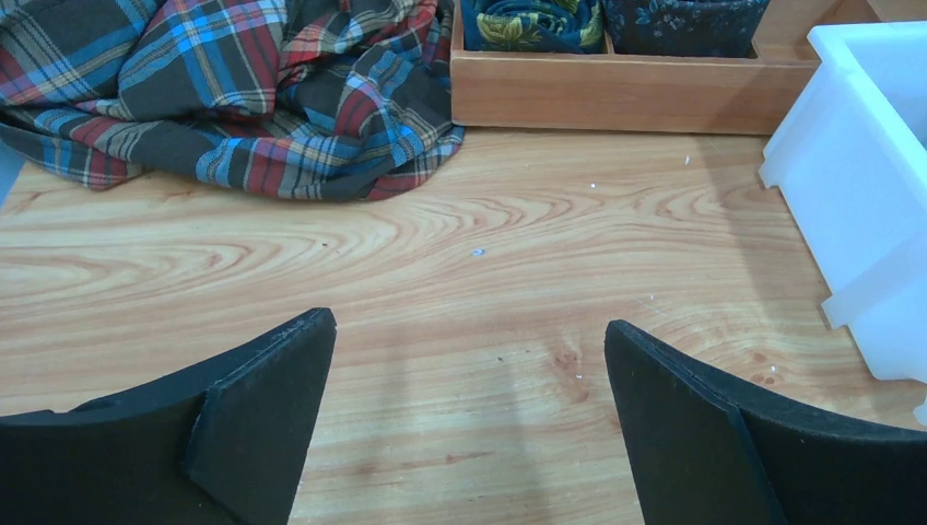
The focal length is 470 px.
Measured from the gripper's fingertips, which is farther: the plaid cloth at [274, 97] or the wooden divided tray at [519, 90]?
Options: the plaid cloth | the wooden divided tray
the plaid cloth
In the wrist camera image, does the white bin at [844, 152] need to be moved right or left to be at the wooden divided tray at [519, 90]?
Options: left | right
left
